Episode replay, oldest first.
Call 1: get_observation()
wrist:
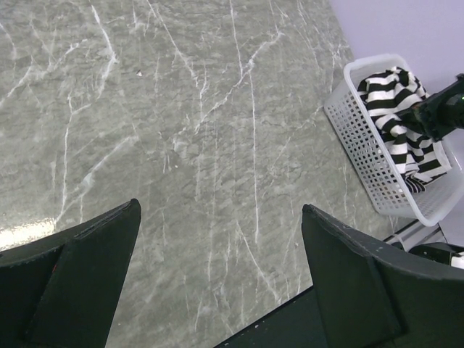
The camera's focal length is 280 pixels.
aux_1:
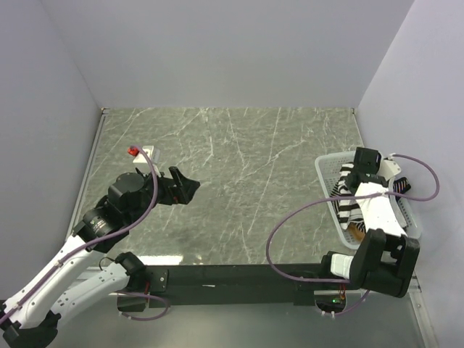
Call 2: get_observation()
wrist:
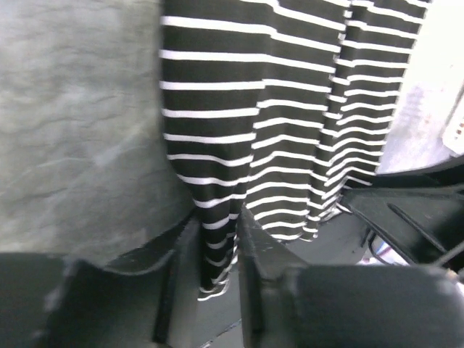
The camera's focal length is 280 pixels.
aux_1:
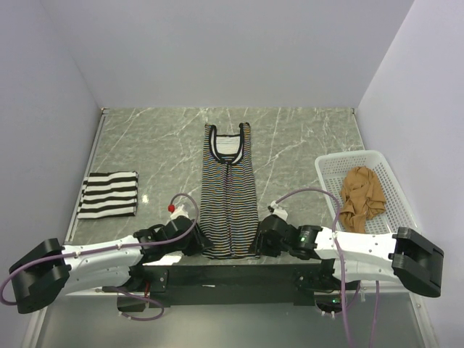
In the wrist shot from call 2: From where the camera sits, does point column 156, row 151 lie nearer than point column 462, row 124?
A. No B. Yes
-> B. Yes
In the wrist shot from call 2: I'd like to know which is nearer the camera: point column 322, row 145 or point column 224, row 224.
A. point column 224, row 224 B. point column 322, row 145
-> A. point column 224, row 224
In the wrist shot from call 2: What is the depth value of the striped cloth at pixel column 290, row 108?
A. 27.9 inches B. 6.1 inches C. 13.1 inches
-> B. 6.1 inches
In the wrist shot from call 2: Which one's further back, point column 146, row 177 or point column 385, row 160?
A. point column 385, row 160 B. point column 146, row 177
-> A. point column 385, row 160
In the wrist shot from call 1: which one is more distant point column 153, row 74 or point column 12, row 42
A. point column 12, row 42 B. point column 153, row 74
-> B. point column 153, row 74
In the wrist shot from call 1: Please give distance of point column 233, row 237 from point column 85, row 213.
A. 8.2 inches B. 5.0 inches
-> A. 8.2 inches
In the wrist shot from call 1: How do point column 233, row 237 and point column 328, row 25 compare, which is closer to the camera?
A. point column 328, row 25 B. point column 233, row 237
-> B. point column 233, row 237
